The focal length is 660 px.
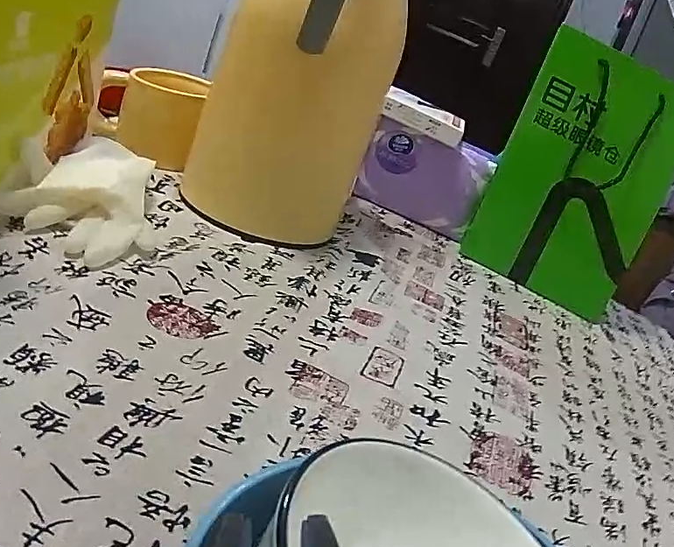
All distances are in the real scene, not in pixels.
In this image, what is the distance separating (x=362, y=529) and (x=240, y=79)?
41.0 cm

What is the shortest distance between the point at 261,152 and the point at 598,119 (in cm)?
35.7

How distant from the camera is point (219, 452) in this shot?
305mm

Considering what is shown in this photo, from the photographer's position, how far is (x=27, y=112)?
41.6 centimetres

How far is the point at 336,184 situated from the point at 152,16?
2.739 m

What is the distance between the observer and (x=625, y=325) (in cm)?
74.4

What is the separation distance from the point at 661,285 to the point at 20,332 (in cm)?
130.1

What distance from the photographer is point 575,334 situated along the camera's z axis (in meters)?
0.628

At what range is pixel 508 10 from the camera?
15.136 ft

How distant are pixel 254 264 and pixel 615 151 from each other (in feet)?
1.315

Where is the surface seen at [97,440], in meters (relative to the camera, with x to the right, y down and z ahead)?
(-0.110, 0.075, 0.279)

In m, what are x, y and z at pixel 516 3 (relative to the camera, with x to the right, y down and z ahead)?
(1.378, -2.082, 4.583)

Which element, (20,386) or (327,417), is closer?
(20,386)

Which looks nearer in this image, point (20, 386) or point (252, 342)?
point (20, 386)

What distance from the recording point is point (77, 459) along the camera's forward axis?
265mm

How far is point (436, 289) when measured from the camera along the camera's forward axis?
0.593 meters

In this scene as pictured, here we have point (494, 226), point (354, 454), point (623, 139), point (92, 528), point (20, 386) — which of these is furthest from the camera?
point (494, 226)

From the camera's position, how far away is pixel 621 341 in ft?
2.256

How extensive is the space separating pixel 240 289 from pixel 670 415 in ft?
1.396

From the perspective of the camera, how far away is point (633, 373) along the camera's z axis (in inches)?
24.24

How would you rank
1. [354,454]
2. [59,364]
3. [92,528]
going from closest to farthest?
[354,454] < [92,528] < [59,364]

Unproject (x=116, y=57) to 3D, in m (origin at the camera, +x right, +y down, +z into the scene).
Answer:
(-1.046, -1.091, 2.971)

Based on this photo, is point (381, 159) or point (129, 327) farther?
point (381, 159)
